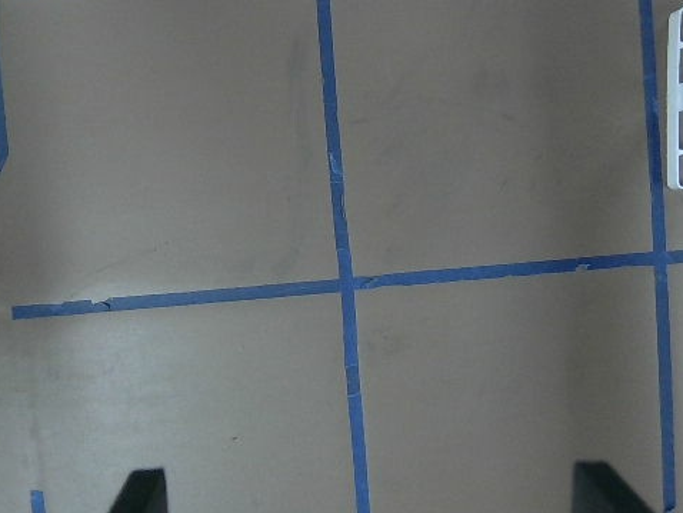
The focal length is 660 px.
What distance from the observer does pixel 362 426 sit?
1.674ft

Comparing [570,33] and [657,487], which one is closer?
[570,33]

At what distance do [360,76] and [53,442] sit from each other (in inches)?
14.11

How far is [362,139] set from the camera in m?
0.49

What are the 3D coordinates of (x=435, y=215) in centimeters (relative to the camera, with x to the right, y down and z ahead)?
(7.0, -3.1, 49.9)

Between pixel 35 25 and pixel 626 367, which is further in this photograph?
pixel 626 367

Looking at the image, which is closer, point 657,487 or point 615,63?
point 615,63

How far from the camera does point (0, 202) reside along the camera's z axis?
0.48 m

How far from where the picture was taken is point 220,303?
49.6 centimetres

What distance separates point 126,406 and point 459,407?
0.827 feet

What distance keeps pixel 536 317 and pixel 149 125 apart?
0.32 m

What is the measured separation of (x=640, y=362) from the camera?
1.699ft

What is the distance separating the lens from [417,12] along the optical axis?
1.590 ft

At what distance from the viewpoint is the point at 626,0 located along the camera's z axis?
49.2 cm

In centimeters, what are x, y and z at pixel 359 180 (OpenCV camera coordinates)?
(1.3, -5.6, 49.3)

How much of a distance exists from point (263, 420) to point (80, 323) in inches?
6.12

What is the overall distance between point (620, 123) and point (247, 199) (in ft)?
0.93

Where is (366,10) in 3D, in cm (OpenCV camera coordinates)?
(1.8, -18.0, 48.2)

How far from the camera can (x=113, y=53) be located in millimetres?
475

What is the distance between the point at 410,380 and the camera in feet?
1.67

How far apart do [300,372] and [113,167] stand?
0.677 ft
